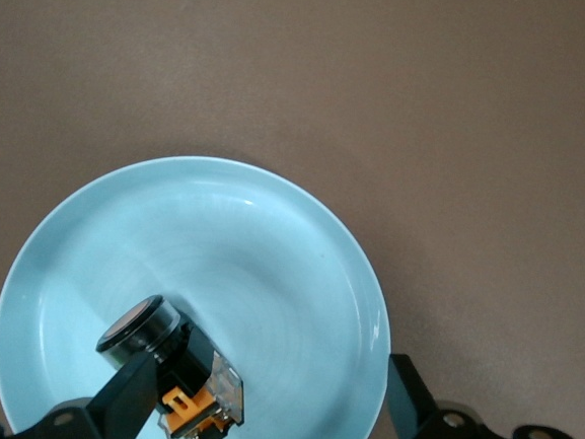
Range to the point at (x=377, y=400)? Answer in a sentence.
Answer: I'd estimate 7.5 inches.
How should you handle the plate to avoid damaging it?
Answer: Gently, without knocking or dropping it
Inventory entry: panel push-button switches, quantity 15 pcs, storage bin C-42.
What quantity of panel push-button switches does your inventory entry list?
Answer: 15 pcs
Estimate the distance that separates the orange switch at (x=174, y=371) and the point at (x=408, y=315). Tell me briefly.
Answer: Straight line: 4.7 inches.
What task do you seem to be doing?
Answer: You seem to be picking up a small part from a dish or placing it there.
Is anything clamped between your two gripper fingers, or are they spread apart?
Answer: Nothing clamped; they are spread apart
The light blue plate at (x=263, y=252) or the orange switch at (x=174, y=371), farther from camera? Answer in a sentence.
Answer: The light blue plate is deeper.
